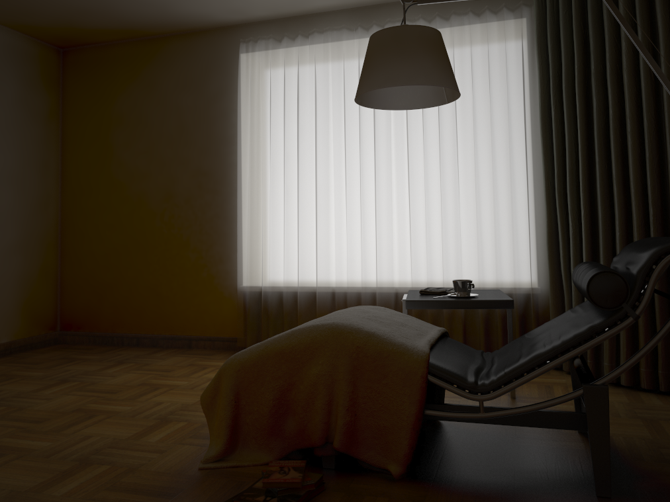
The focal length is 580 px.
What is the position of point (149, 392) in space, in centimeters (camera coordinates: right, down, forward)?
(-101, 77, 327)

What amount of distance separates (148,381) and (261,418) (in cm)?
152

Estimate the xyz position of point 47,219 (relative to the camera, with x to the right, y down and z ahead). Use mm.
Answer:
(-2343, -261, 4769)

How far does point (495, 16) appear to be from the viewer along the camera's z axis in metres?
3.74

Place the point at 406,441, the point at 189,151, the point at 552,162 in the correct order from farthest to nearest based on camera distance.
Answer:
the point at 189,151 → the point at 552,162 → the point at 406,441

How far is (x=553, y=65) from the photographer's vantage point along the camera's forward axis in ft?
11.2

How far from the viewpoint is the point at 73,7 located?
3.97 m

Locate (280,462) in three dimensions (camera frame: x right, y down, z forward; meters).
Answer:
(-0.18, 0.70, 2.02)

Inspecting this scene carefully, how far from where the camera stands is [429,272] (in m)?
3.86

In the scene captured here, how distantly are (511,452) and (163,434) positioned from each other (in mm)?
1429

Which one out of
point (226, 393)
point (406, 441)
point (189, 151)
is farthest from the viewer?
point (189, 151)

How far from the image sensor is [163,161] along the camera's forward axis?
15.0 ft

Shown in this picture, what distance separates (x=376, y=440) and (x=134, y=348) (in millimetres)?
3031

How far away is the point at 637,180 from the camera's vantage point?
302 cm

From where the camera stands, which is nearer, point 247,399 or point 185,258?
point 247,399

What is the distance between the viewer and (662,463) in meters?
2.14

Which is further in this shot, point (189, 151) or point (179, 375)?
point (189, 151)

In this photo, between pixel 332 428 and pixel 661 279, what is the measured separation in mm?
1915

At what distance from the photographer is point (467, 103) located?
149 inches

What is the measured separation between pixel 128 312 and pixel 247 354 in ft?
9.08

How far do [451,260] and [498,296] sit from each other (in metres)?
0.98

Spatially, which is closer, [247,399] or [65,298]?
[247,399]

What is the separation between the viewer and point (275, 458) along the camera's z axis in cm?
221
